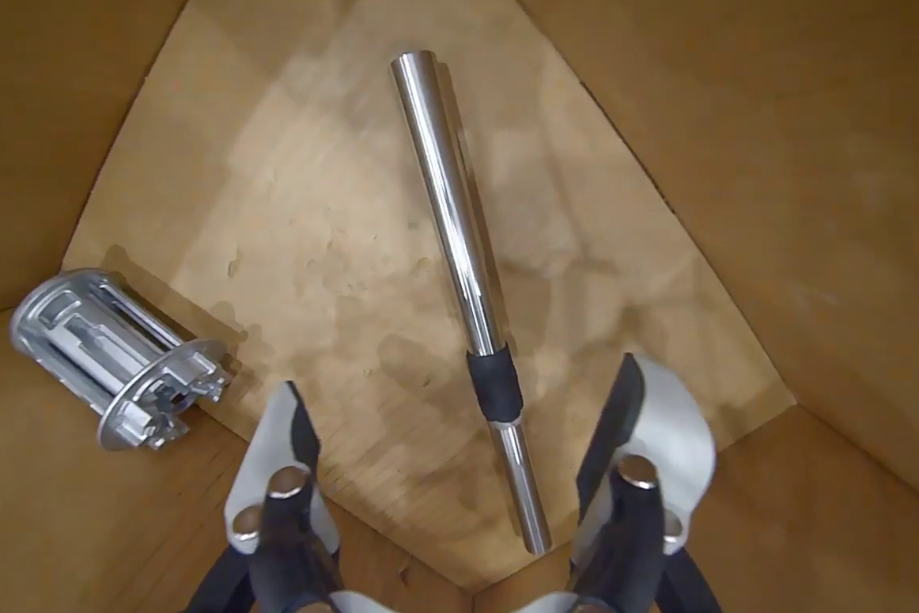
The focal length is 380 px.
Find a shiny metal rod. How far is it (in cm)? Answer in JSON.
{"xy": [451, 213], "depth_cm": 15.2}
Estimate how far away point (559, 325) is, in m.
0.180
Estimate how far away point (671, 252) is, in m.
0.167
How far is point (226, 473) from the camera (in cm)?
19.1
